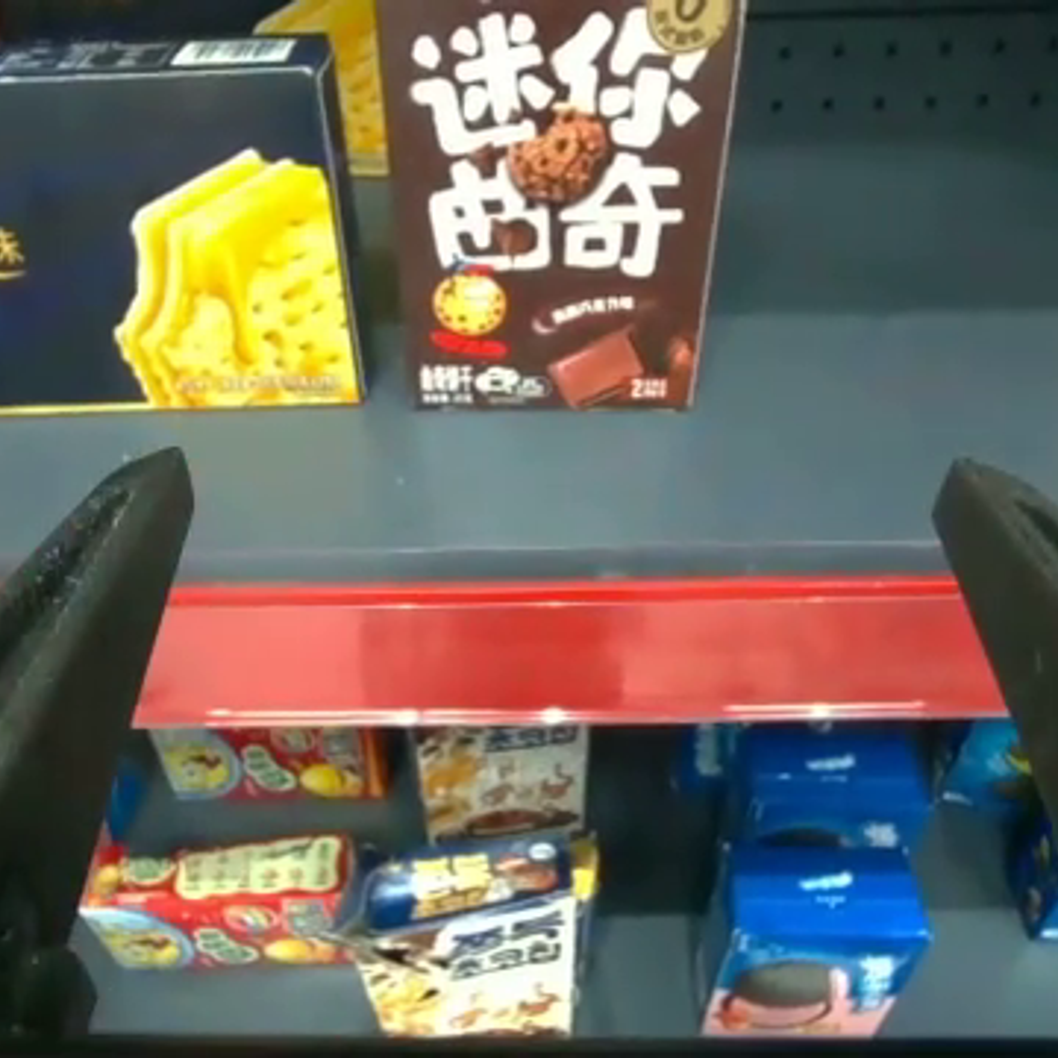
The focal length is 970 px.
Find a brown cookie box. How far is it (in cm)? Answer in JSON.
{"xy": [556, 98], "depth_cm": 24.3}
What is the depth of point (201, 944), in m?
0.550
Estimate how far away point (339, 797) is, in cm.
65.1
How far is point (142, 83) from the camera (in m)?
0.245
